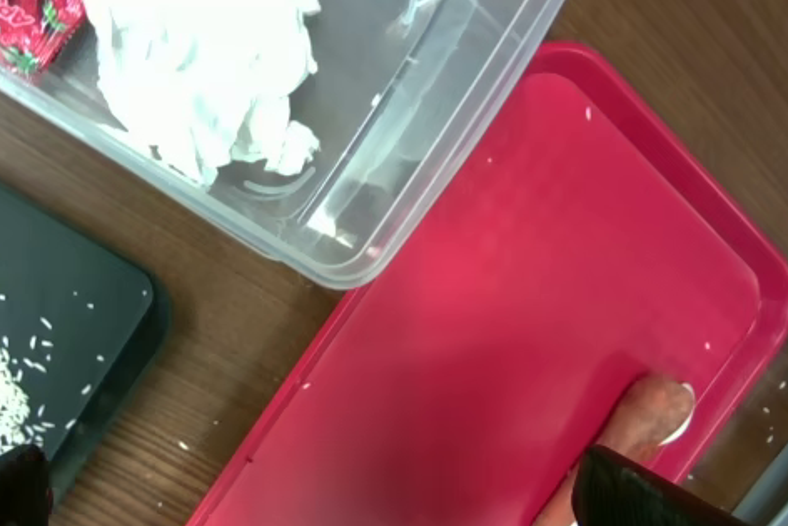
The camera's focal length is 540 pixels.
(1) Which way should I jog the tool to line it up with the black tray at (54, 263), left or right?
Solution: Left, that's it.
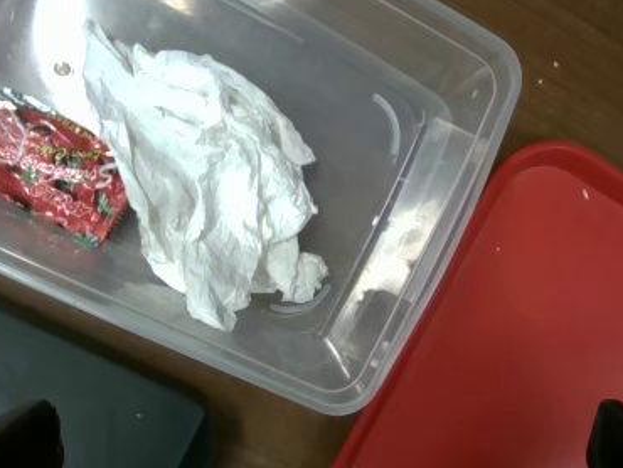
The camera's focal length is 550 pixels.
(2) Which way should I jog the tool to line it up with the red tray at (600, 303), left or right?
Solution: Right, that's it.
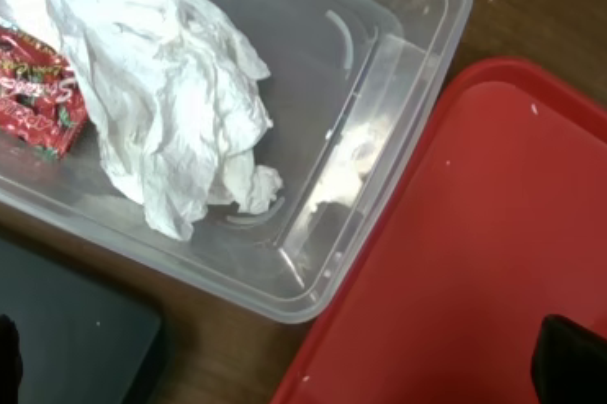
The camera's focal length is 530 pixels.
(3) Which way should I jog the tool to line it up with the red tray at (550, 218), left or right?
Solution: Right, that's it.
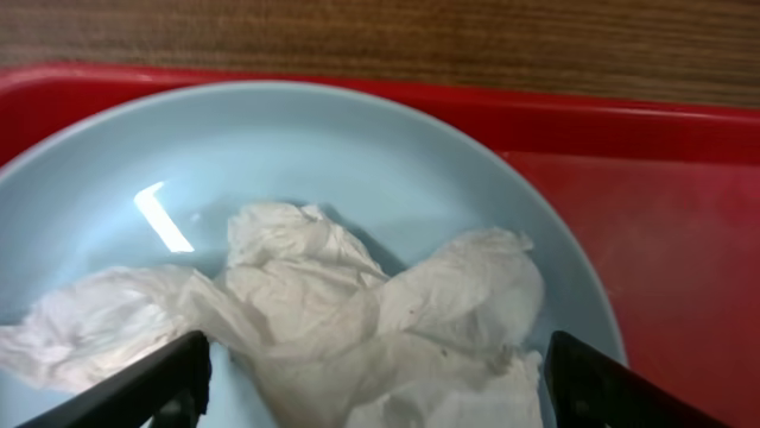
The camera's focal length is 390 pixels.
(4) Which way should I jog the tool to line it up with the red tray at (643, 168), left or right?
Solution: Right, that's it.
